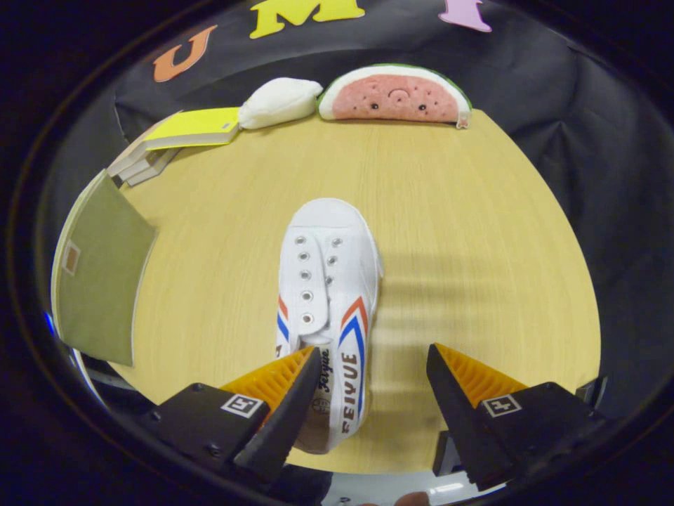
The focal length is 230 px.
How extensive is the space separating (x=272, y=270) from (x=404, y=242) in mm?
136

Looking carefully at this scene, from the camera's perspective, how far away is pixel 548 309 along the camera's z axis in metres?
0.14

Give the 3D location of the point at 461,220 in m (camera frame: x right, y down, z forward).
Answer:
(0.135, -0.043, 0.220)

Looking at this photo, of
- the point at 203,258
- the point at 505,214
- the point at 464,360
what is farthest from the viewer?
the point at 203,258

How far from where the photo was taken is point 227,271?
0.775 feet

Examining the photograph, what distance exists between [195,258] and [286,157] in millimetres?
229

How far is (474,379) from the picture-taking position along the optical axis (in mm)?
80

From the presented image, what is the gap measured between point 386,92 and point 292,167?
232 millimetres

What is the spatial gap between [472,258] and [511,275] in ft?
0.15

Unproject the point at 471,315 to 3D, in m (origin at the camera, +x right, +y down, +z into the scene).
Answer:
(0.111, 0.060, 0.158)

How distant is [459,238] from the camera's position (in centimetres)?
20.7

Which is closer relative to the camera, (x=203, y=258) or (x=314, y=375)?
(x=314, y=375)

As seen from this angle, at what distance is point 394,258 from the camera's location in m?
0.21

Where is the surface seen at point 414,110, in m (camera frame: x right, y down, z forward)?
(0.128, -0.308, 0.323)

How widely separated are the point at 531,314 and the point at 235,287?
11.63 inches

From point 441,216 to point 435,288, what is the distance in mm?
101

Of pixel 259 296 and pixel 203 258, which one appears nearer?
pixel 259 296

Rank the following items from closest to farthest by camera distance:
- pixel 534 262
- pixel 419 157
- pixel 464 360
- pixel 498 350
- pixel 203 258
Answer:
1. pixel 464 360
2. pixel 498 350
3. pixel 534 262
4. pixel 203 258
5. pixel 419 157

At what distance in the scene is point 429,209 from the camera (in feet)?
0.78

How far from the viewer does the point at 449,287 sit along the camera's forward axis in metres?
0.18

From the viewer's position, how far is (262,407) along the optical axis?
6.7 cm

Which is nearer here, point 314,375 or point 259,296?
point 314,375

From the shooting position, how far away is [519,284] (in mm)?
162
